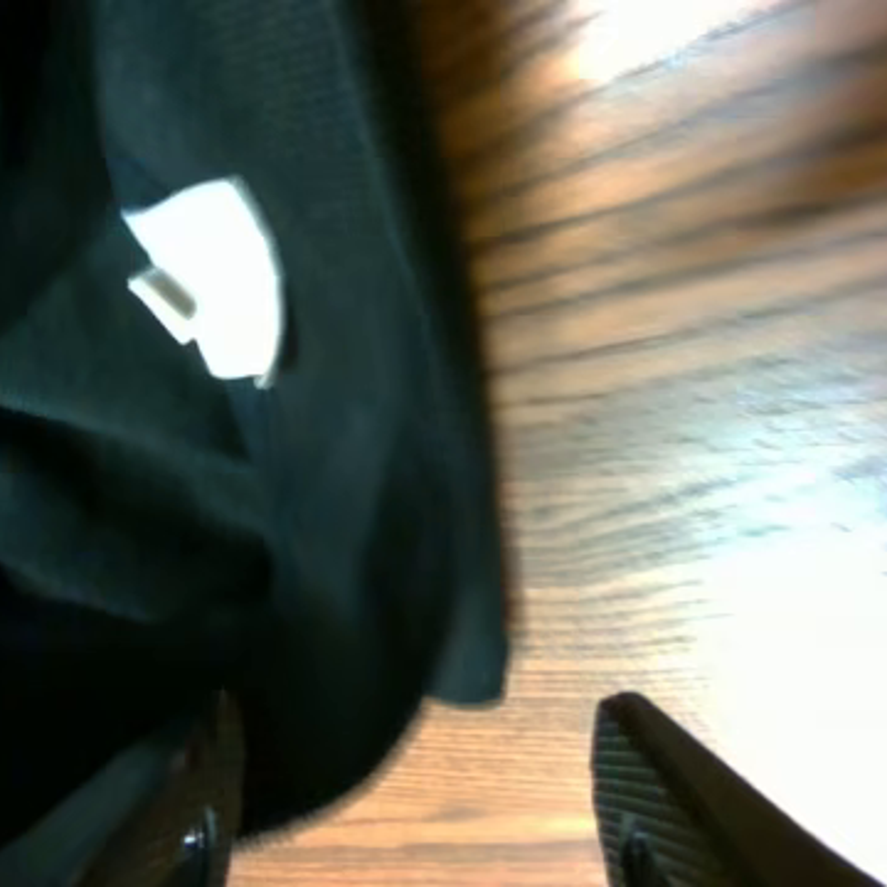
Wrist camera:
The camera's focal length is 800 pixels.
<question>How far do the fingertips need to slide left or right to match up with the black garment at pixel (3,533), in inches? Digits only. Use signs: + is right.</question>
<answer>-3.9</answer>
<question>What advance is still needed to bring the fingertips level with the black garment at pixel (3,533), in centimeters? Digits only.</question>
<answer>9.2</answer>
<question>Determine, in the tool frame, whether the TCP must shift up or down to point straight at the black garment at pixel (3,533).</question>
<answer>down</answer>
